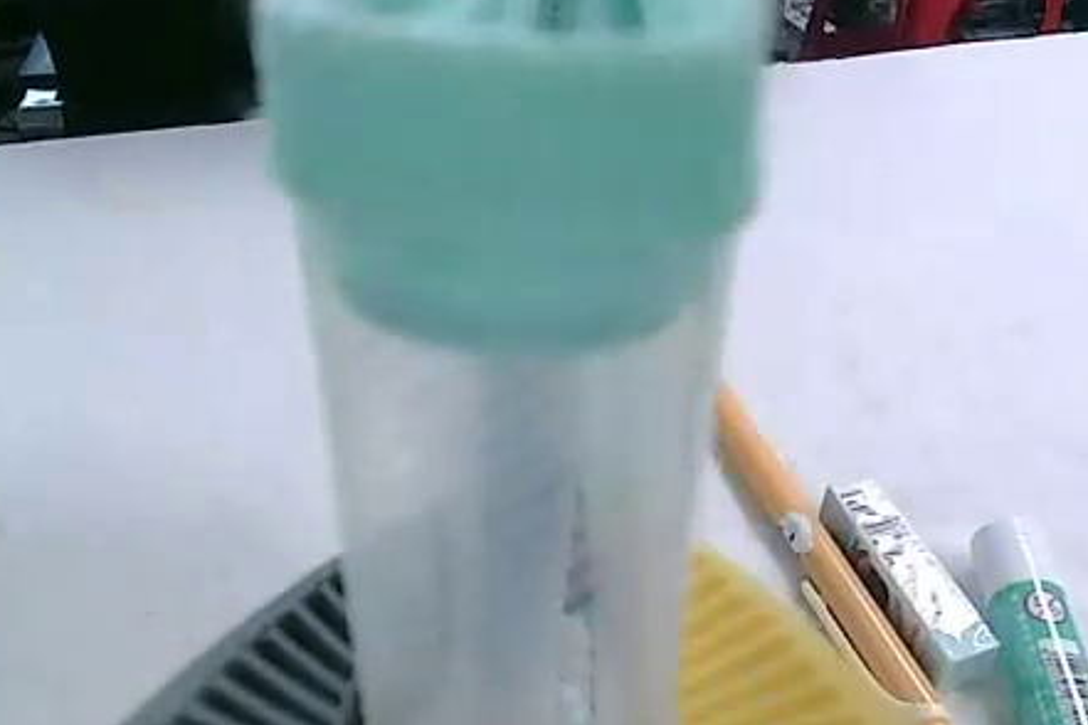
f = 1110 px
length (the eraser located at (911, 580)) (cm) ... 5.9
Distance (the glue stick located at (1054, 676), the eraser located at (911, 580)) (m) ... 0.039
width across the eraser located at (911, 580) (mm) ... 19
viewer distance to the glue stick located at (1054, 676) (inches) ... 10.4
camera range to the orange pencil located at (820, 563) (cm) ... 29.9
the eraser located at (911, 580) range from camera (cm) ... 28.9
